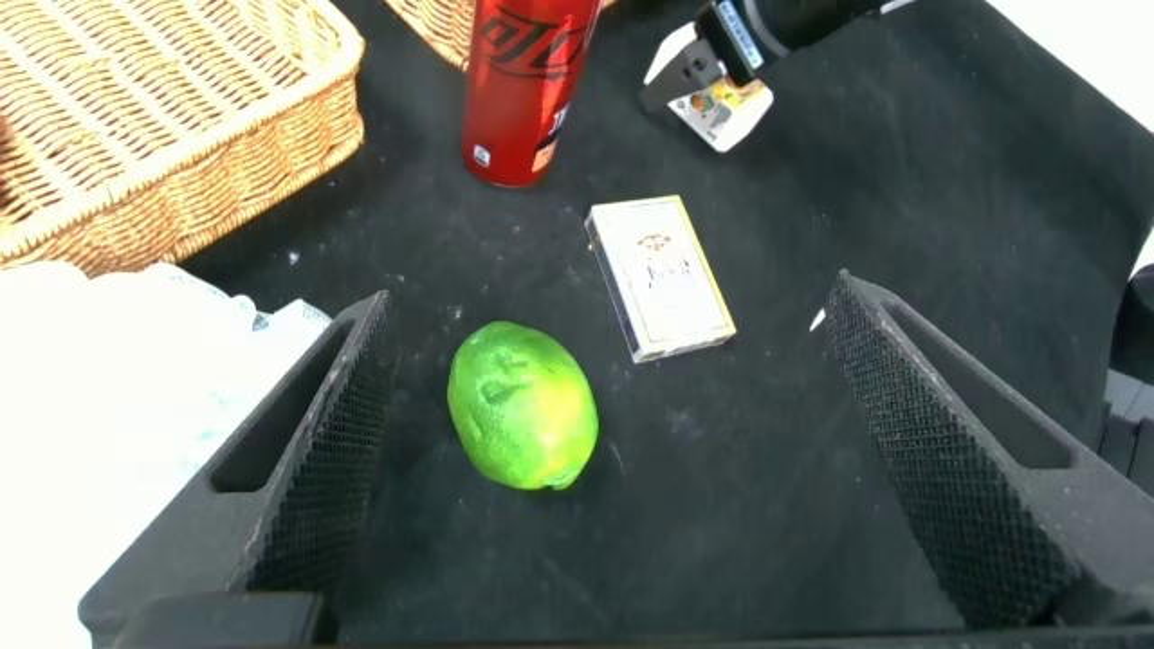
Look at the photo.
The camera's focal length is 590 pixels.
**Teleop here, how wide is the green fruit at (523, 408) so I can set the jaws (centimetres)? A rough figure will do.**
6 cm

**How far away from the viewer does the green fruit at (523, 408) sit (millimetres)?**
It's 246 mm away.

